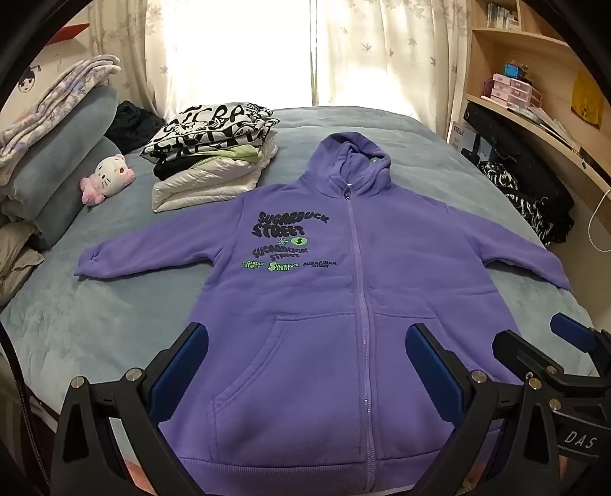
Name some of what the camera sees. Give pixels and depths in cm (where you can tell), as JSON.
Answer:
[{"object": "white-and-pink plush toy", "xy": [111, 179], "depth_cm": 56.1}, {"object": "purple zip hoodie", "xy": [305, 274], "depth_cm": 34.7}, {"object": "wooden shelf", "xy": [534, 75]}, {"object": "bed", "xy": [96, 304]}]

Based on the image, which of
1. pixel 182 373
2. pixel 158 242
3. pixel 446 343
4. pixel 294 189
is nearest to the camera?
pixel 182 373

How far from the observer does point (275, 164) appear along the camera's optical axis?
62.8 cm

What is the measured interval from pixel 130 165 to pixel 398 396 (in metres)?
1.16

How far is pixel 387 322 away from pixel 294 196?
1.077ft

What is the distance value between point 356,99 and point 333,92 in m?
0.14

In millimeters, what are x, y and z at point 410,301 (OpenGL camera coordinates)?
(153, -61, -312)

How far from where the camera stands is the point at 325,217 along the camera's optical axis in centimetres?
45.5

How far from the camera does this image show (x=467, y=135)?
3.210 feet

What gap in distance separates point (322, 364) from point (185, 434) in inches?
6.97

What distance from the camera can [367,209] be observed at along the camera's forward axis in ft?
1.53

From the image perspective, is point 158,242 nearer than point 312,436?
No

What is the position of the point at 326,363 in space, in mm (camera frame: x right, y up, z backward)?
(25, -116, -245)

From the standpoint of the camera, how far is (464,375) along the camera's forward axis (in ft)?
0.21

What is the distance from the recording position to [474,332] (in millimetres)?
259

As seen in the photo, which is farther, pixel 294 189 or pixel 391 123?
pixel 391 123

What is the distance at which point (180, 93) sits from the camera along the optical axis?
3.298ft

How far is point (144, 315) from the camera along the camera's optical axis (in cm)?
30.3
